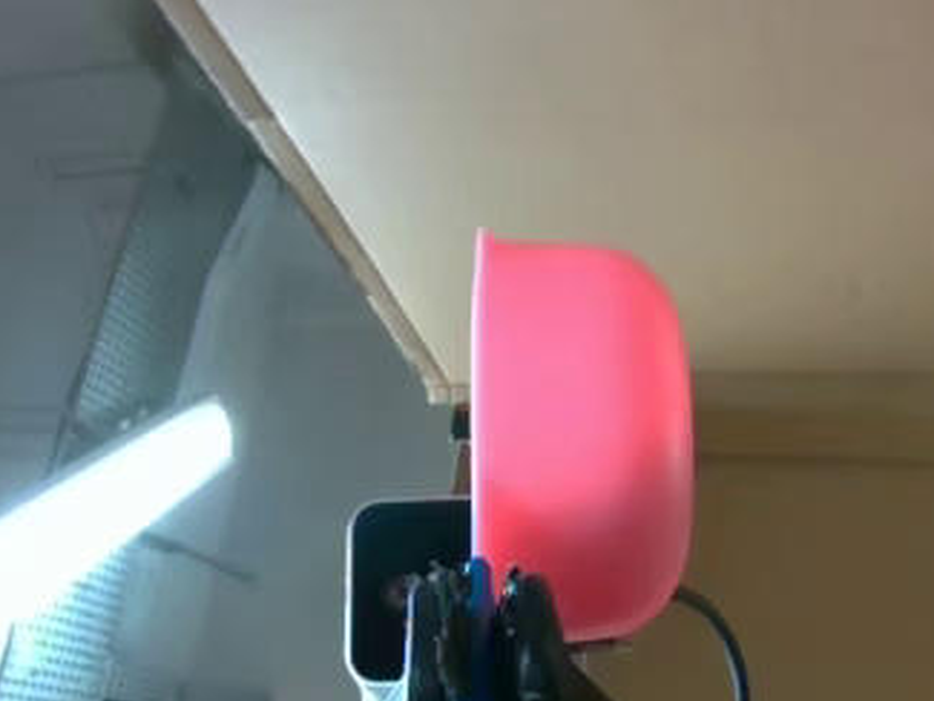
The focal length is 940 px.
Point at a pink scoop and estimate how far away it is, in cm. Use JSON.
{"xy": [581, 400], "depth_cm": 14.9}
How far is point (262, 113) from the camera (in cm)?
83.5
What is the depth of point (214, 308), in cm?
255.6
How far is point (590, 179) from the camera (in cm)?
84.8
